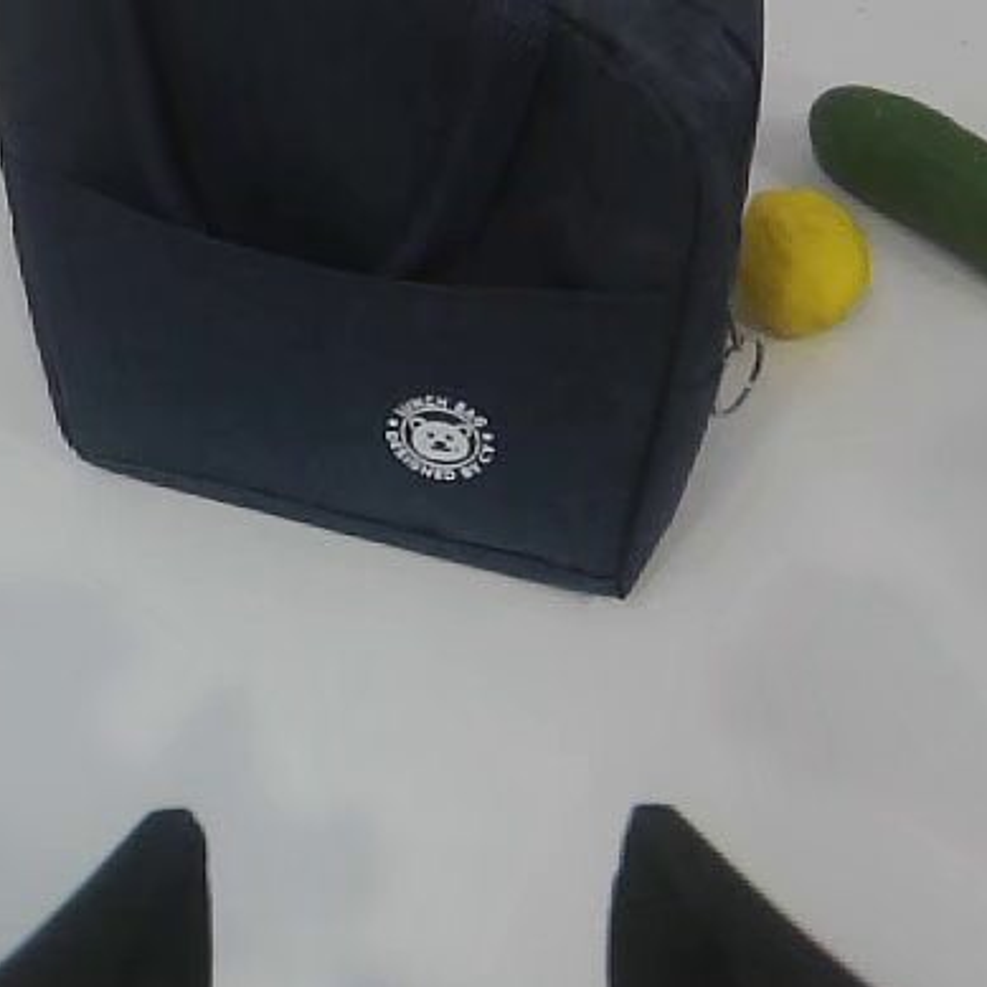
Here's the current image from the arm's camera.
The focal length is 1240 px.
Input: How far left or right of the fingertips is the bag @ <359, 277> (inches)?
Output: left by 0.4 inches
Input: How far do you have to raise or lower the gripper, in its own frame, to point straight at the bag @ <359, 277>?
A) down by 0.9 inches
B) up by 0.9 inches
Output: B
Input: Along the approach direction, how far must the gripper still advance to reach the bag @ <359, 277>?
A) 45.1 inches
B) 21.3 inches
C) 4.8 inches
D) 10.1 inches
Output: D
